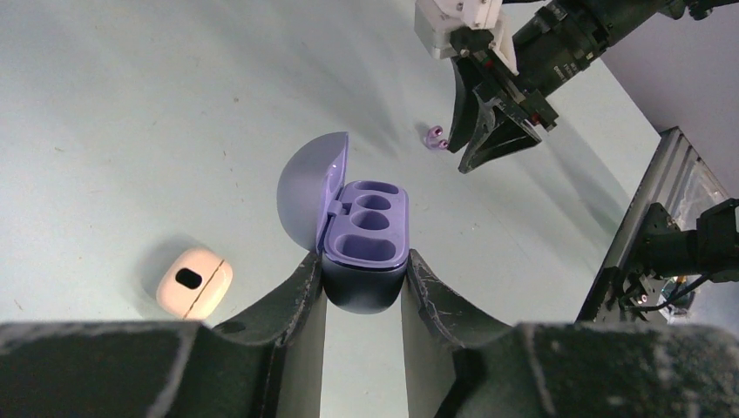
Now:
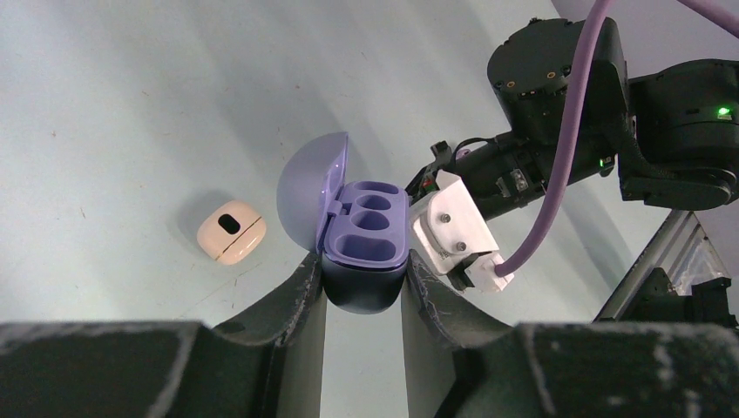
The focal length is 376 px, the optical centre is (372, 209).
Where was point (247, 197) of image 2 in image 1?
[208, 239]
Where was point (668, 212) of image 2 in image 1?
[658, 140]
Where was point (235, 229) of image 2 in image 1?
[196, 283]
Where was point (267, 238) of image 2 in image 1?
[238, 276]
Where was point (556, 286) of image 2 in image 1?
[554, 248]
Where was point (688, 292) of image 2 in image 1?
[690, 223]
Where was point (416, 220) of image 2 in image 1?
hidden
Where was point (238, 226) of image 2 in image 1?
[199, 279]
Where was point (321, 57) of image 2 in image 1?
[257, 57]
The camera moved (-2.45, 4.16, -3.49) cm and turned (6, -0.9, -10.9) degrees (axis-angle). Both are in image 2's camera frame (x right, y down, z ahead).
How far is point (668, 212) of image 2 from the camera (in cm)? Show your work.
Match in image 1: (658, 140)
Lens distortion: small
Without the rotation = (658, 140) rotated by (-6, 0.9, 10.9) degrees = (670, 235)
Disparity in y = 235 − 212 = 23 px
Pixels from centre = 235 − 209 = 26 px
Depth = (focal length × move down − pixels from centre × move ahead) / disparity = (376 × 4.16 − 26 × (-3.49)) / 23 = (1564.16 − (-90.74)) / 23 = 1654.9 / 23 = 72.0 cm
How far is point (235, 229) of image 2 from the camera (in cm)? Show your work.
Match in image 1: (196, 283)
Lens distortion: small
Without the rotation = (196, 283) rotated by (-6, 0.9, 10.9) degrees = (185, 289)
Disparity in y = 289 − 229 = 60 px
Pixels from centre = 289 − 209 = 80 px
Depth = (focal length × move down − pixels from centre × move ahead) / disparity = (376 × 4.16 − 80 × (-3.49)) / 60 = (1564.16 − (-279.2)) / 60 = 1843.36 / 60 = 30.7 cm
